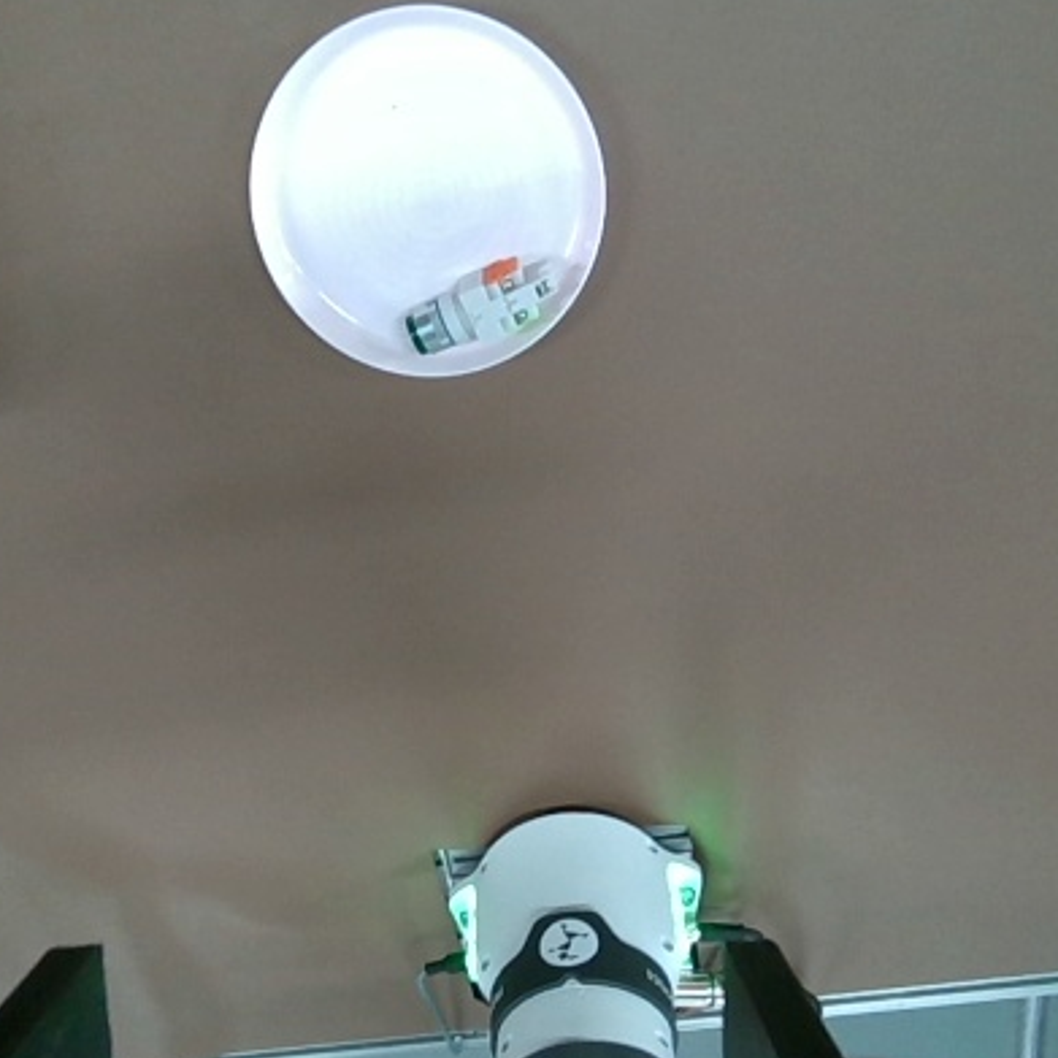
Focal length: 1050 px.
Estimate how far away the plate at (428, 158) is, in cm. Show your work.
Physical size: about 18.1 cm
Edge pixels: (427, 6), (427, 374)
Apparent size = 374 - 6 = 368 px
Depth = focal length * physical size / apparent size = 1050 * 18.1 / 368 = 51.6 cm
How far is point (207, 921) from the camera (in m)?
0.815
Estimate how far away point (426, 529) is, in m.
0.649
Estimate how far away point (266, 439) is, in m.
0.624
